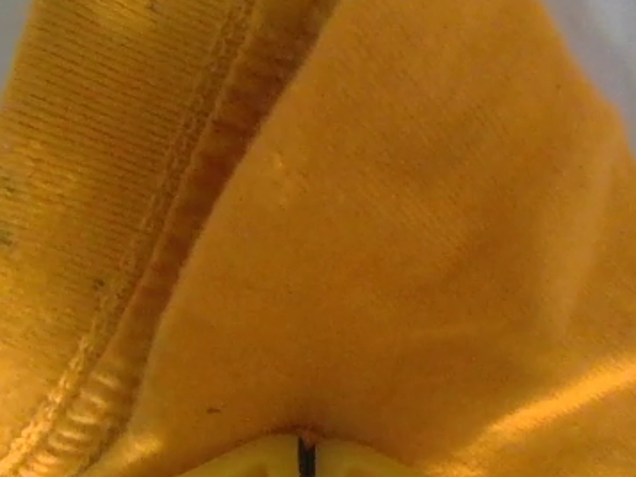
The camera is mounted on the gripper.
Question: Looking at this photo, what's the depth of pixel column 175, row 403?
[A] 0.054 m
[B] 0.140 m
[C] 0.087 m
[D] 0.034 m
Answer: C

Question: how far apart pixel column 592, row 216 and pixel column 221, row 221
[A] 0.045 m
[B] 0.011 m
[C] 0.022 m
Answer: A

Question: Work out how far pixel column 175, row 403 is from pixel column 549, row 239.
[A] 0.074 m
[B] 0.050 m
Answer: B

